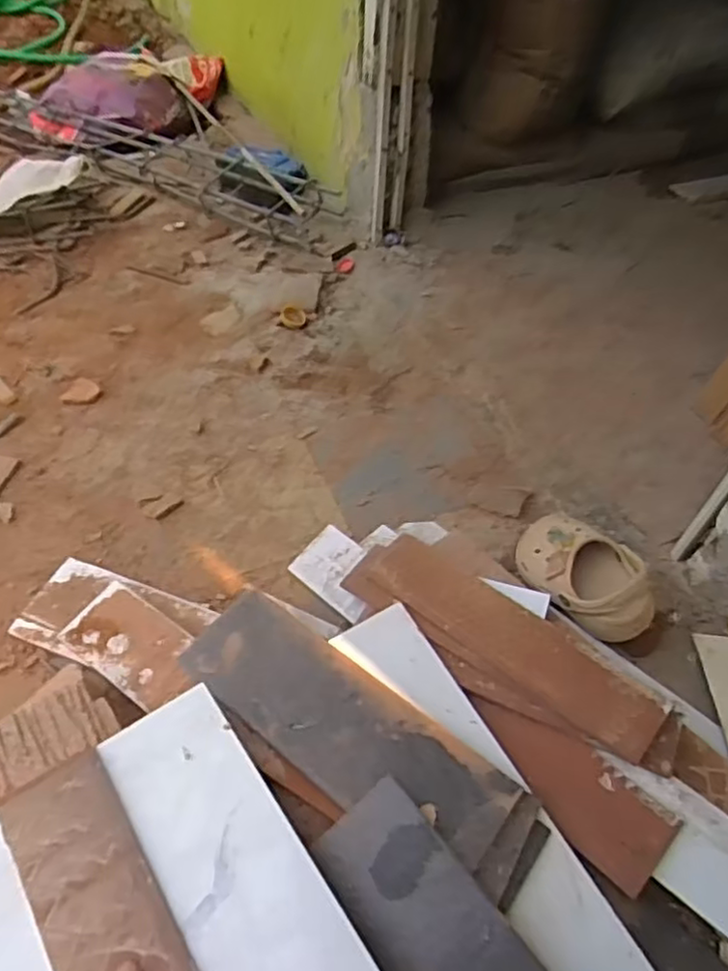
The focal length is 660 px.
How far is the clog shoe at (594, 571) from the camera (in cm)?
69.0
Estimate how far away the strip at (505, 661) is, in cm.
62.4
